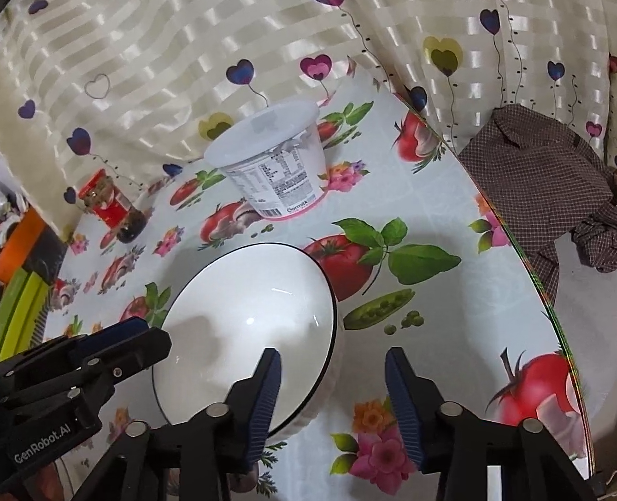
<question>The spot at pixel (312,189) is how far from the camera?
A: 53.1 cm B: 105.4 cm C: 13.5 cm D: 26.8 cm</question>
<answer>D</answer>
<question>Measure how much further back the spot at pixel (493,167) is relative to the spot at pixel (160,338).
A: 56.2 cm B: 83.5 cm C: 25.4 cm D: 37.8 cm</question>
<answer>C</answer>
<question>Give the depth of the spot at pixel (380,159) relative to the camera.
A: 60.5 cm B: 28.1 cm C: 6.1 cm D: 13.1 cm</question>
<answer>B</answer>
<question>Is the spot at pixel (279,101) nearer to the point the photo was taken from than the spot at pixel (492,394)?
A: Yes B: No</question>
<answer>B</answer>
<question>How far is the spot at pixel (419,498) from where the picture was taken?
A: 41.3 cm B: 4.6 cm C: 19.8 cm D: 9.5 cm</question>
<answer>D</answer>
